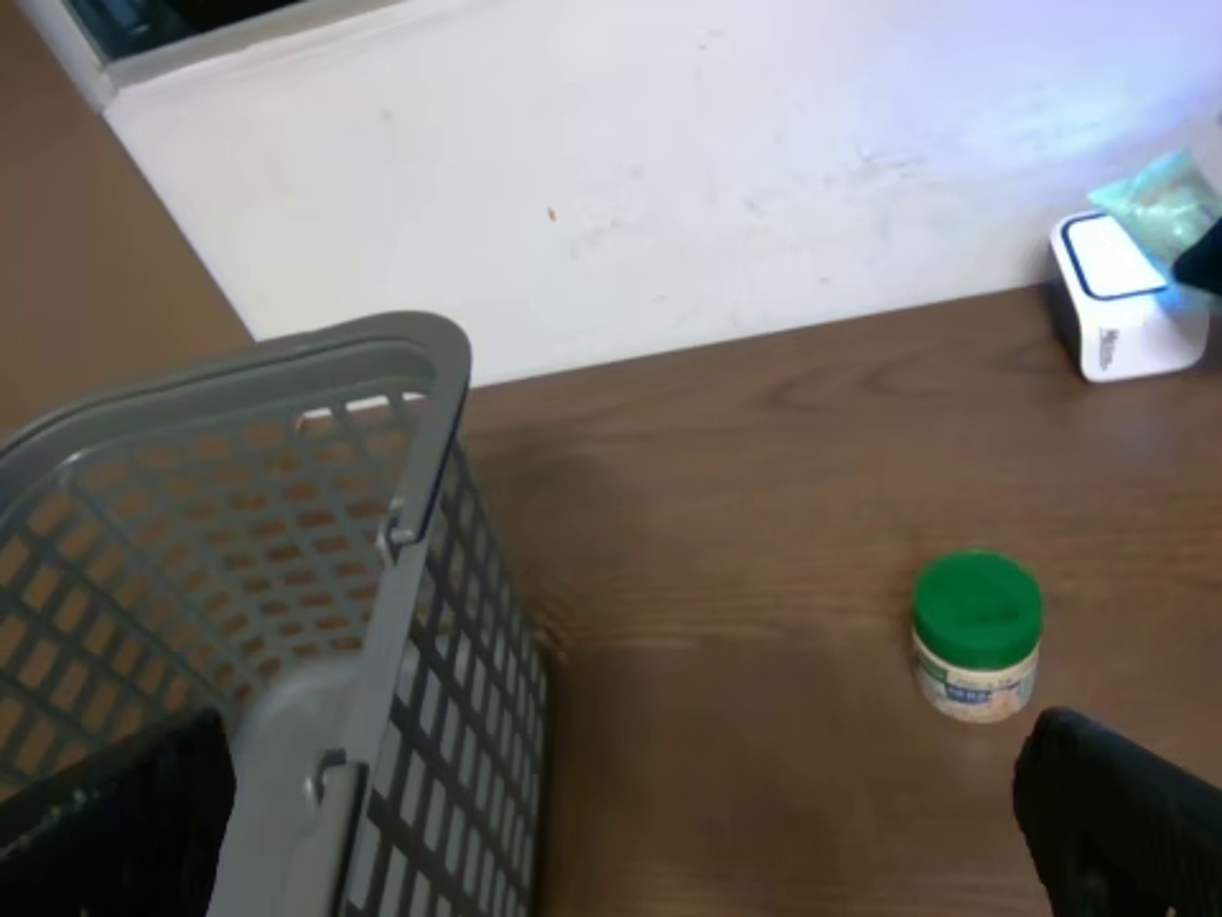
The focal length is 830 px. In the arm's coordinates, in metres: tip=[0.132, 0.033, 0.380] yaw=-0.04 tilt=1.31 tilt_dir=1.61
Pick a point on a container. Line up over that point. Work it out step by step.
Container: pixel (976, 622)
Spot straight below the gripper: below the image
Offset right in the image ~ 0.116 m
Offset up in the image ~ 0.222 m
Image right, in the arm's axes = (cos(yaw), sin(yaw)) = (cos(-0.04), sin(-0.04)) = (0.999, -0.040)
Image up, in the arm's axes = (-sin(yaw), cos(yaw)) = (0.040, 0.999)
Move = offset right * image right + offset up * image up = 0.116 * (0.999, -0.040) + 0.222 * (0.040, 0.999) = (0.125, 0.217) m
Goal = tip + move = (0.132, 0.033) + (0.125, 0.217) = (0.257, 0.250) m
Distance to move = sqrt(0.125**2 + 0.217**2) = 0.250 m
Lined up already (within 0.02 m)? 0.250 >= 0.02, so no
